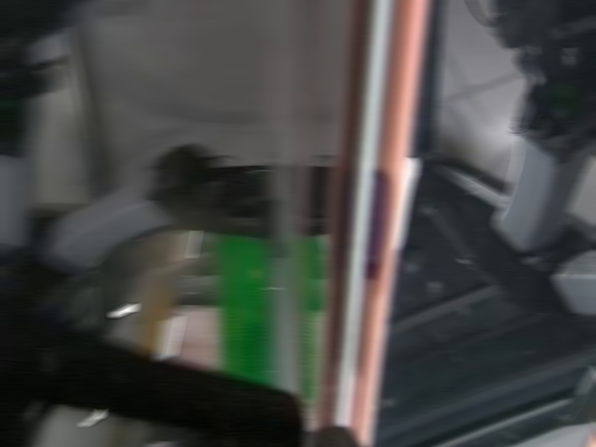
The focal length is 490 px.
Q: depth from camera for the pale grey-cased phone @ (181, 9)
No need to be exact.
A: 3 inches
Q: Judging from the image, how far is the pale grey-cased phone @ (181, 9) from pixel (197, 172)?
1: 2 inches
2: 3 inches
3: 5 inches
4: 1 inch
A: 4
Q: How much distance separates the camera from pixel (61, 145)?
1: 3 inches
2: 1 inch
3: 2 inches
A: 1
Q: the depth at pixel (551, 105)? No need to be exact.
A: 4 inches
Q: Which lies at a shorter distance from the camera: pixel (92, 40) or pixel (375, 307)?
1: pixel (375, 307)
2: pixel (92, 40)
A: 2
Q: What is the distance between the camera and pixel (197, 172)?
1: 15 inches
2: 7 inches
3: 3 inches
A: 3
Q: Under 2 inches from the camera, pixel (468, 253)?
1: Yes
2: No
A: 2
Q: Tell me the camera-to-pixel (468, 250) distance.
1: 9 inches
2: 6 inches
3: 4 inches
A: 3
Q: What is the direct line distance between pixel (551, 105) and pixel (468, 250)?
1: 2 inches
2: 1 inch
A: 2
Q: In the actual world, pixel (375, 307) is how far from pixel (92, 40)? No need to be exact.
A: 3 inches
